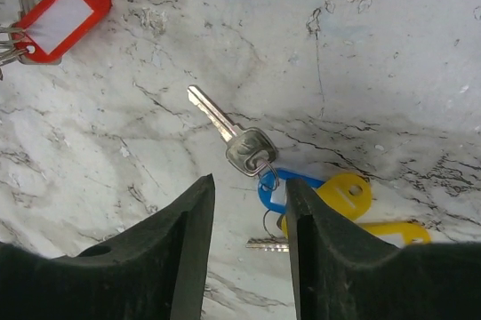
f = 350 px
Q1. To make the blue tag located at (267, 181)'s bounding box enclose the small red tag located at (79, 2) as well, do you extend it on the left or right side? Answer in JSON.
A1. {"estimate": "left"}

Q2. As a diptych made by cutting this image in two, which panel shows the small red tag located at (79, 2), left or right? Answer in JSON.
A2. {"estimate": "left"}

